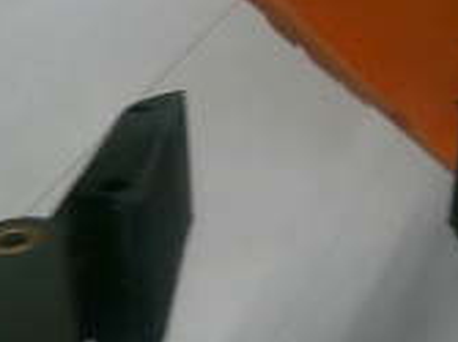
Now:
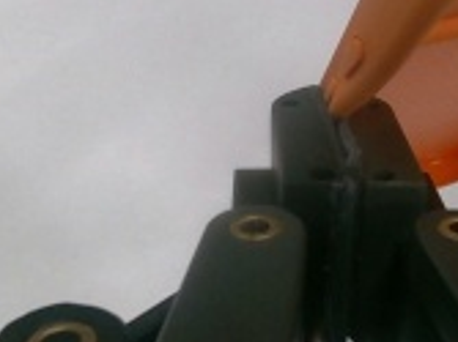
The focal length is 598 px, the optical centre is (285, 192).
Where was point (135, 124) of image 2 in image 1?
out of view
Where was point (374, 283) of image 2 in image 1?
on the gripper
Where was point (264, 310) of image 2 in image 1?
on the gripper
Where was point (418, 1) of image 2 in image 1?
moved
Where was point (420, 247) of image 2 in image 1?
on the gripper
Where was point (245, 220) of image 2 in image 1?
on the gripper
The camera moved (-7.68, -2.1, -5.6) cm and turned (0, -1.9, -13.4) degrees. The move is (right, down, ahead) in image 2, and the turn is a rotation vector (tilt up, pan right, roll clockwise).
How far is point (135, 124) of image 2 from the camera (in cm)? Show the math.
Same point in image 1: out of view, so can't triangulate
Estimated depth ≈ 25.1 cm
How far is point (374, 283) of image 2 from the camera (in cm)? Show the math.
Same point in image 1: it moves with the camera, so can't triangulate
Estimated depth ≈ 9.2 cm
